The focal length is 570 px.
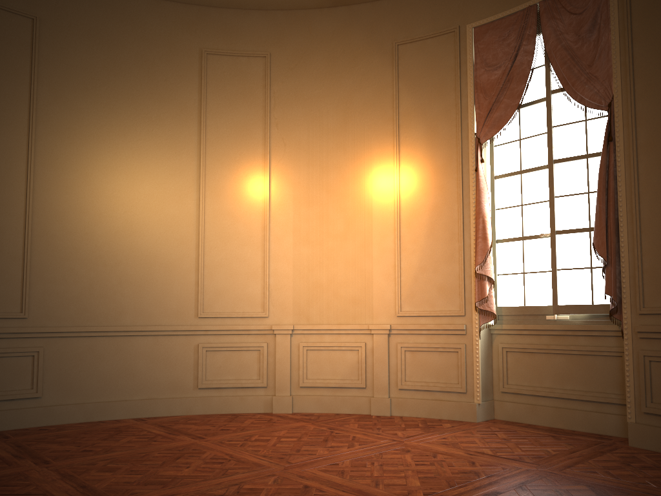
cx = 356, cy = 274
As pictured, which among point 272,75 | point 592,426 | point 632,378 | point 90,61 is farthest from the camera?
point 272,75

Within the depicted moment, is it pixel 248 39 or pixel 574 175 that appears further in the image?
pixel 248 39

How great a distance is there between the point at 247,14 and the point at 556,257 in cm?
410

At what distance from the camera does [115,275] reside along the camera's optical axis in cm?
558

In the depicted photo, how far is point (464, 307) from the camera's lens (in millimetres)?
5343

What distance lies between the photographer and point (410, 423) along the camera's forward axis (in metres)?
5.15

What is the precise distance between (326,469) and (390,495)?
65 cm

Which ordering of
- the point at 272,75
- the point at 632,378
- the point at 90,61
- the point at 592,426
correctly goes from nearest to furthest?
the point at 632,378, the point at 592,426, the point at 90,61, the point at 272,75

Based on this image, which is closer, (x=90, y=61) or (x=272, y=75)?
(x=90, y=61)

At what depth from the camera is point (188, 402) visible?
570 centimetres

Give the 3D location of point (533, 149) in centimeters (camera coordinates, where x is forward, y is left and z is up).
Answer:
(525, -162, 115)

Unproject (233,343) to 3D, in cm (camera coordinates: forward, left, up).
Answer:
(584, 126, -70)

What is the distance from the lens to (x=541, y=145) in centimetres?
520

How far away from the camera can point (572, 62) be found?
477cm

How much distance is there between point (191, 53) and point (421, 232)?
3057mm

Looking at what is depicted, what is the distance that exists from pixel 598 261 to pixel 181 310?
12.9ft

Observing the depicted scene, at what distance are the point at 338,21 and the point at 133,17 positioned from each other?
209cm

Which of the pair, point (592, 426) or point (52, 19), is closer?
point (592, 426)

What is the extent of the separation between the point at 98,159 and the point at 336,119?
7.87ft

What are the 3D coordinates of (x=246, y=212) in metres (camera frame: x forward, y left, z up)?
(5.98, 1.16, 0.65)

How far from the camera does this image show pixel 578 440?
175 inches

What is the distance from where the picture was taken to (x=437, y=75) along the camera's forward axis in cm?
566

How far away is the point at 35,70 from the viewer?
5.29 metres
